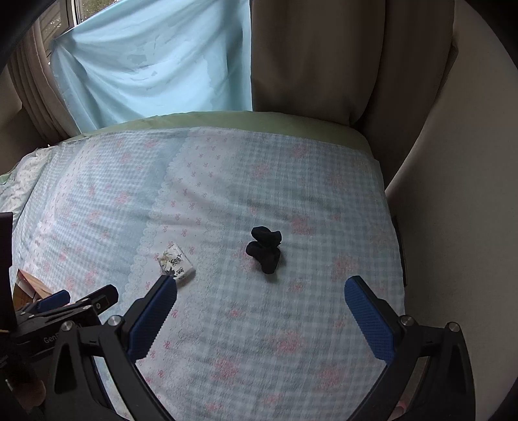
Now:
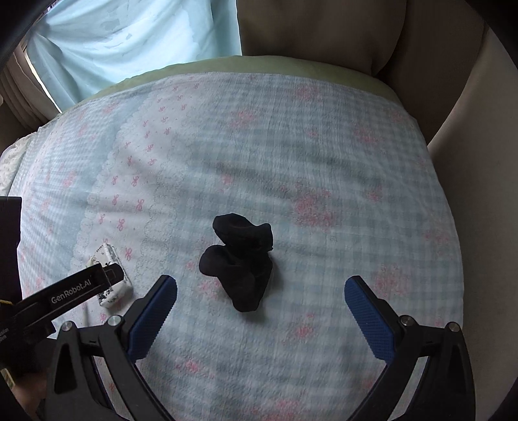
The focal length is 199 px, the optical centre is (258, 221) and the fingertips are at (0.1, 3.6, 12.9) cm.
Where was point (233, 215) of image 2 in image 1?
[262, 227]
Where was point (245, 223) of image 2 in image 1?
[268, 230]
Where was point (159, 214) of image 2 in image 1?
[212, 227]
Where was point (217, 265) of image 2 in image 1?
[255, 249]
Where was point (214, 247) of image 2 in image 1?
[252, 242]
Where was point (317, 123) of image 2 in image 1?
[304, 174]
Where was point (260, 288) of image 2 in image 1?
[275, 260]
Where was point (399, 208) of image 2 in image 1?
[352, 224]
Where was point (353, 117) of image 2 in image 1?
[328, 168]
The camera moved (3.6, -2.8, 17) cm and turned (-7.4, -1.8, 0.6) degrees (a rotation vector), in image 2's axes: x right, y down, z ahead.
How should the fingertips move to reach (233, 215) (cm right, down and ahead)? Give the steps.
Match in image 1: (262, 227)
Lens distortion: small
With the camera's turn undone = (262, 227) rotated by (7.4, 1.8, -0.6) degrees = (268, 201)
Disparity in x = 268 - 233 = 35 px
Pixels from centre = 268 - 258 = 10 px
Depth = (focal length · move right - pixels from centre · move ahead) / disparity = (199 · 3.6 - 10 · 17) / 35 = (716.4 - 170) / 35 = 546.4 / 35 = 15.6 cm
Right of the camera = (x - centre x) · depth / focal length = (233 - 258) · 15.6 / 199 = -2.0 cm
Down from the camera = (y - centre y) · depth / focal length = (215 - 221) · 15.6 / 199 = -0.5 cm
Offset = (right, down, depth) - fingertips = (-2.0, -0.5, 15.6) - (0.1, 3.6, 12.9) = (-2.1, -4.1, 2.7) cm
Between the fingers? no
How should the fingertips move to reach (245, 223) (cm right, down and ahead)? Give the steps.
Match in image 1: (268, 230)
Lens distortion: small
With the camera's turn undone = (268, 230) rotated by (7.4, 1.8, -0.6) degrees = (274, 204)
Disparity in x = 274 - 245 = 29 px
Pixels from centre = 274 - 258 = 16 px
Depth = (focal length · move right - pixels from centre · move ahead) / disparity = (199 · 3.6 - 16 · 17) / 29 = (716.4 - 272) / 29 = 444.4 / 29 = 15.3 cm
Right of the camera = (x - centre x) · depth / focal length = (245 - 258) · 15.3 / 199 = -1.0 cm
Down from the camera = (y - centre y) · depth / focal length = (223 - 221) · 15.3 / 199 = 0.2 cm
Offset = (right, down, depth) - fingertips = (-1.0, 0.2, 15.3) - (0.1, 3.6, 12.9) = (-1.1, -3.4, 2.4) cm
Between the fingers? no
